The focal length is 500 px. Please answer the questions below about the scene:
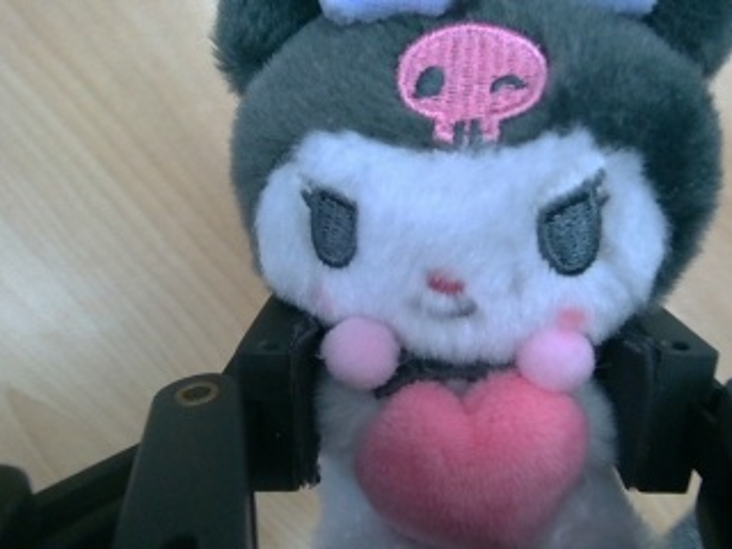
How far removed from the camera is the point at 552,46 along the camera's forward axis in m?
0.062

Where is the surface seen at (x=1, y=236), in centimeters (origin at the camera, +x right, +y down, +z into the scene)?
(-18.9, -2.0, 27.3)

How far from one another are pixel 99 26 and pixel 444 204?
287mm

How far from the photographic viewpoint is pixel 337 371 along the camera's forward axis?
76 millimetres

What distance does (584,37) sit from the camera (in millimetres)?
61

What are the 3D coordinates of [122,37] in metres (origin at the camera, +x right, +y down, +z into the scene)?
(-0.130, -0.127, 0.276)

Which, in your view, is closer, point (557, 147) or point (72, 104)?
point (557, 147)

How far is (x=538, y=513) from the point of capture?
0.065 meters

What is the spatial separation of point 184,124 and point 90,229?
0.074 m

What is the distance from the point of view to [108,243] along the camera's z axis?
0.272 m

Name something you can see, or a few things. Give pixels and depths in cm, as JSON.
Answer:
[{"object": "small plush toy", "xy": [460, 261], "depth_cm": 6.9}]

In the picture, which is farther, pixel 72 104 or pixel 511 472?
pixel 72 104

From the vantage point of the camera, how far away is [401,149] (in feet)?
0.220

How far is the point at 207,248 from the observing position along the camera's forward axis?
0.890 ft

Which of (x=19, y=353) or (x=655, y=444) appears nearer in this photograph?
(x=655, y=444)

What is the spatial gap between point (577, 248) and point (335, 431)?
0.153 feet

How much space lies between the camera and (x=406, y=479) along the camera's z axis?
69 millimetres

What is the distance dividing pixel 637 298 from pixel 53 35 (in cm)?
31.9
